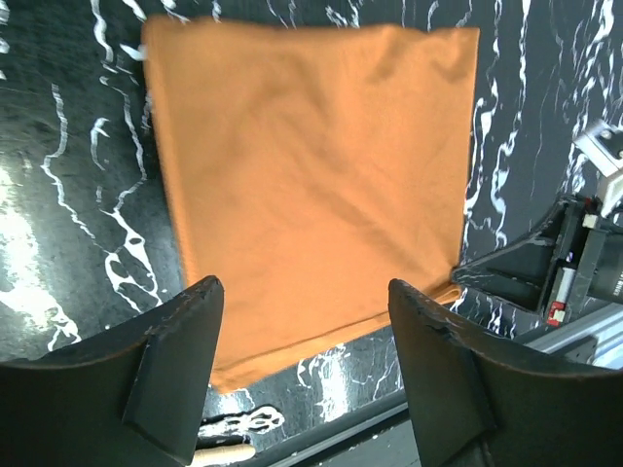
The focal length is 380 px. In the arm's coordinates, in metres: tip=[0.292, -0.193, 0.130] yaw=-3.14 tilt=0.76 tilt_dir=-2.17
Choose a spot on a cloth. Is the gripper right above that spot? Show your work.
Cloth: pixel (314, 143)
Spot straight below the gripper: (224, 225)
Error right in the picture ≈ 0.066 m
Error up in the picture ≈ 0.053 m
Picture right, in the arm's axes = (cos(yaw), sin(yaw)) = (cos(-3.14), sin(-3.14)) = (-1.000, -0.002)
Picture up, in the arm's axes = (-sin(yaw), cos(yaw)) = (0.002, -1.000)
Move = error right × picture right + error up × picture up = 0.066 × (-1.000, -0.002) + 0.053 × (0.002, -1.000) = (-0.066, -0.053) m
Goal = tip + move = (0.292, -0.193) + (-0.066, -0.053) = (0.226, -0.246) m
Length of the move = √((-0.066)² + (-0.053)²) = 0.085 m
Lined up (within 0.02 m)? 0.085 ≥ 0.02, so no
